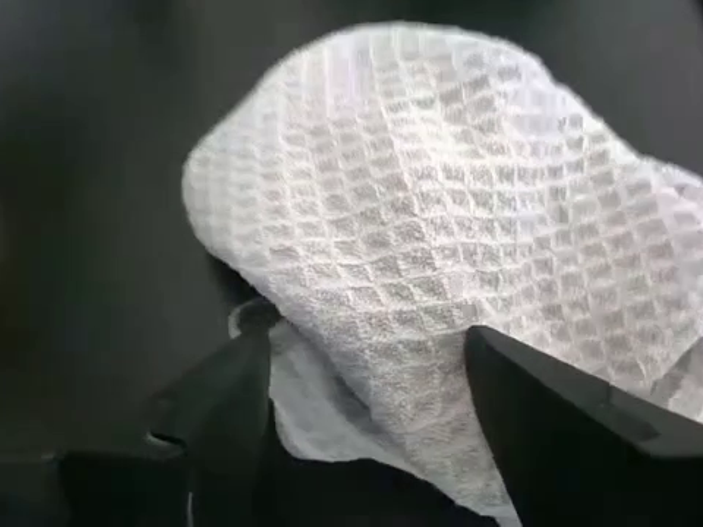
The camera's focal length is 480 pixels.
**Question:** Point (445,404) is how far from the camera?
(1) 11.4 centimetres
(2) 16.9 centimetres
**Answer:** 1

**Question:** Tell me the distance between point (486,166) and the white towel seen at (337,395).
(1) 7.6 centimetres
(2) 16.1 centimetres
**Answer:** 1

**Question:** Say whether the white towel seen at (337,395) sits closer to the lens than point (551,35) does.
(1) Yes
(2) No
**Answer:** 1

